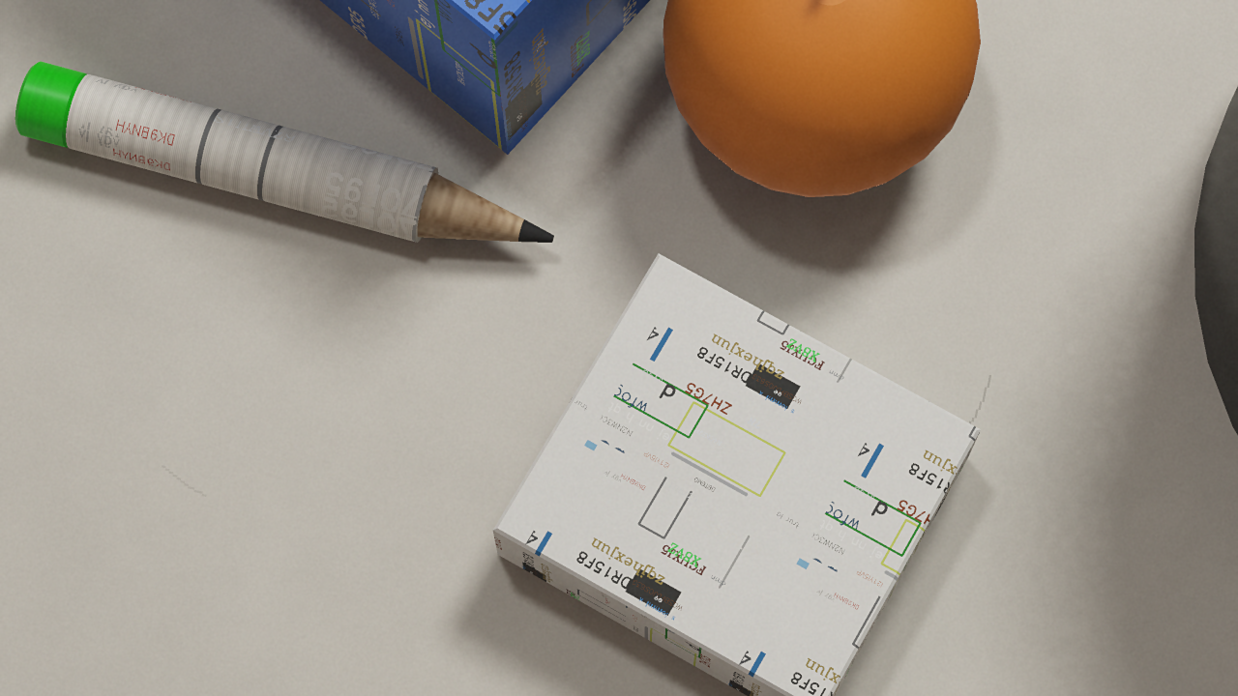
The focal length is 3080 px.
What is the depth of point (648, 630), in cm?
71.7
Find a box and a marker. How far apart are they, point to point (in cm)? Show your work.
Box: pixel (733, 488), depth: about 70.9 cm
Marker: pixel (257, 159), depth: about 74.2 cm
Difference across the image: about 13.7 cm
Depth difference = 74.2 - 70.9 = 3.3 cm
Straight-line distance = sqrt(difference across the image^2 + depth difference^2) = sqrt(13.7^2 + 3.3^2) = 14.1 cm
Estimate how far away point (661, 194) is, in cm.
75.9
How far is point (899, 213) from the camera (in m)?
0.757
